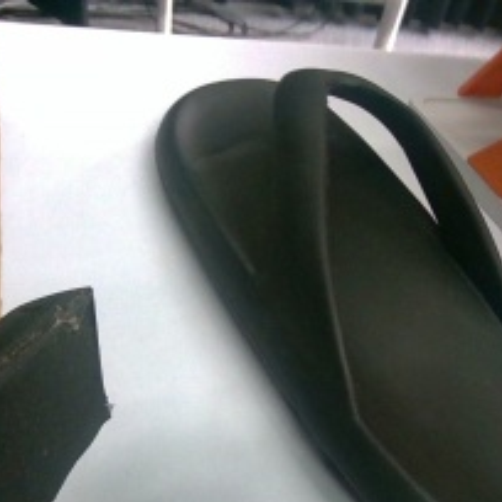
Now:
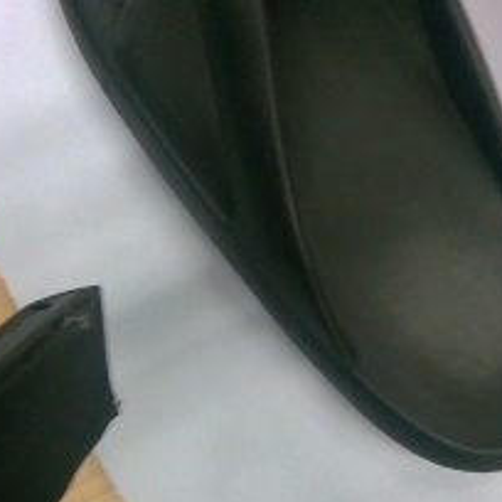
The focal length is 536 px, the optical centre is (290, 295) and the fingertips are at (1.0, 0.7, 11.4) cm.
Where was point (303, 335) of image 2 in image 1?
[318, 402]
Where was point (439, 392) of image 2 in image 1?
[457, 479]
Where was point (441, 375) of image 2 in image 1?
[461, 461]
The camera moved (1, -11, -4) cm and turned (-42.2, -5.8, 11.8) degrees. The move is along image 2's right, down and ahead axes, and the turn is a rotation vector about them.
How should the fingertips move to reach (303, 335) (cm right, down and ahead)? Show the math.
Same point in image 1: (318, 402)
Lens distortion: small
Without the rotation = (318, 402) rotated by (42.2, 5.8, -11.8) degrees = (361, -41)
Disparity in y = -41 − 335 = -376 px
Pixels from centre = -41 − 295 = -336 px
Depth = (focal length × move down − pixels from centre × move ahead) ÷ disparity = (536 × (-11) − (-336) × (-4)) ÷ (-376) = (-5896 − 1344) ÷ (-376) = -7240 ÷ (-376) = 19.3 cm
Right of the camera = (x − centre x) × depth ÷ focal length = (303 − 290) × 19.3 ÷ 536 = 0.5 cm
Down from the camera = (y − centre y) × depth ÷ focal length = (335 − 295) × 19.3 ÷ 536 = 1.4 cm
From the fingertips = (right, down, depth) − fingertips = (0.5, 1.4, 19.3) − (1.0, 0.7, 11.4) = (-0.5, 0.7, 7.9) cm
Between the fingers? no
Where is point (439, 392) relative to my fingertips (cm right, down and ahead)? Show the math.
Same point in image 1: (457, 479)
Lens distortion: small
Without the rotation = (457, 479) rotated by (42.2, 5.8, -11.8) degrees = (525, 16)
Disparity in y = 16 − 392 = -376 px
Pixels from centre = 16 − 295 = -279 px
Depth = (focal length × move down − pixels from centre × move ahead) ÷ disparity = (536 × (-11) − (-279) × (-4)) ÷ (-376) = (-5896 − 1116) ÷ (-376) = -7012 ÷ (-376) = 18.6 cm
Right of the camera = (x − centre x) × depth ÷ focal length = (439 − 290) × 18.6 ÷ 536 = 5.2 cm
Down from the camera = (y − centre y) × depth ÷ focal length = (392 − 295) × 18.6 ÷ 536 = 3.4 cm
From the fingertips = (right, down, depth) − fingertips = (5.2, 3.4, 18.6) − (1.0, 0.7, 11.4) = (4.2, 2.7, 7.2) cm
Between the fingers? no
